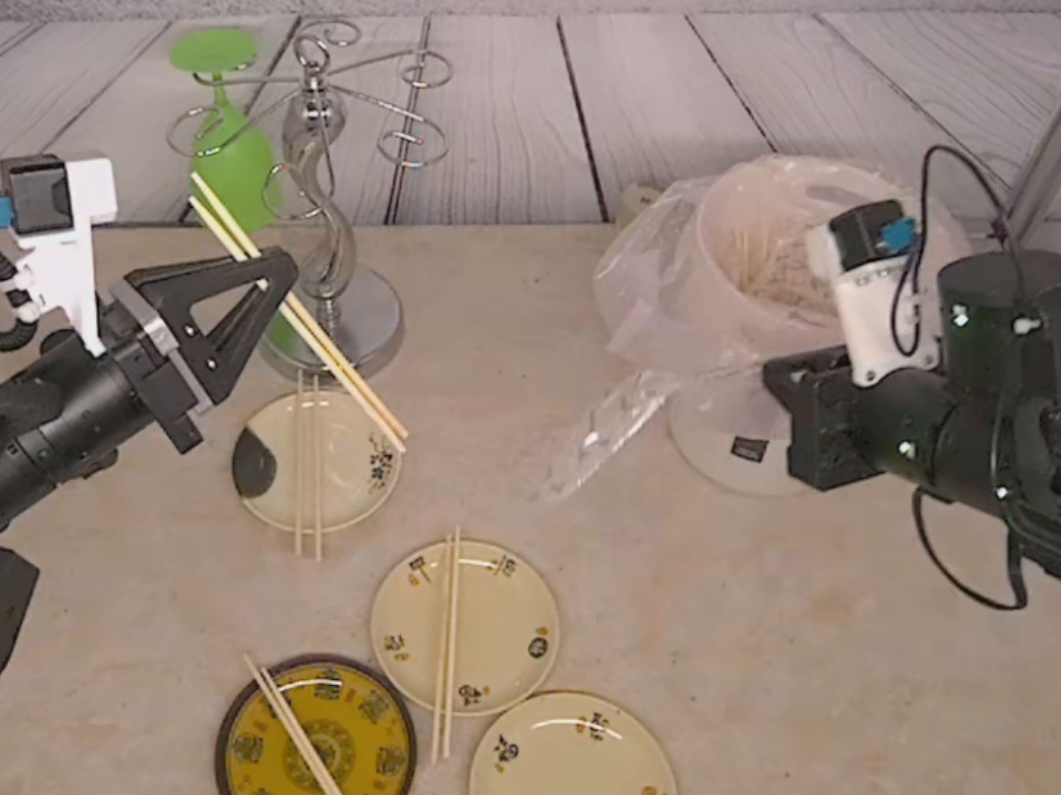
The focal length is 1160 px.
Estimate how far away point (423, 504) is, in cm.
102.2
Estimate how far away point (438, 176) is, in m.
1.220
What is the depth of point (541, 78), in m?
1.134
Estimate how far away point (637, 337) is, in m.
0.899
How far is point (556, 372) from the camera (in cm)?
112.3
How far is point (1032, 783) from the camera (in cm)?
86.2
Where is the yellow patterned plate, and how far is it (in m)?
(359, 731), 0.886 m
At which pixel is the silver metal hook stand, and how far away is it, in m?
(323, 63), 0.910 m
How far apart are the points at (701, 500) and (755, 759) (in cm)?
22.9
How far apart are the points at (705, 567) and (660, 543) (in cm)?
4.2
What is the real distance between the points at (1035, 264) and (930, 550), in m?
0.168
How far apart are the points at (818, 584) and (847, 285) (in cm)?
44.3
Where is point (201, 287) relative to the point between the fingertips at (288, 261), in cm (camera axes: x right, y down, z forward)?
-3.9, 1.4, -3.2
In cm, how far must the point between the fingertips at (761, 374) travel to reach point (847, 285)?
11.1
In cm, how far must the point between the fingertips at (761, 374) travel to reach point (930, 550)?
14.9
